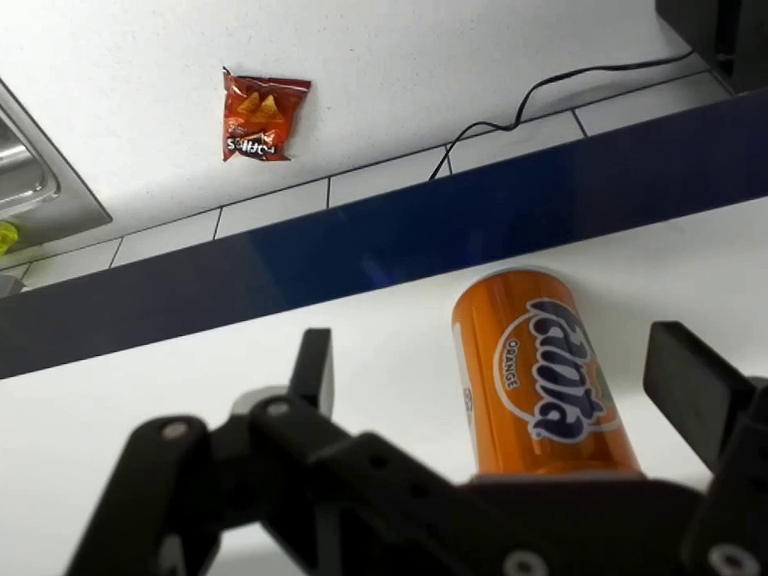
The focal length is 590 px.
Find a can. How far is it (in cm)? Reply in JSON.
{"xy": [543, 417], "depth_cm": 19.2}
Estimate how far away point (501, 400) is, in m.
0.204
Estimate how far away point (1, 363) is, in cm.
31.0
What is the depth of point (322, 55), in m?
0.842
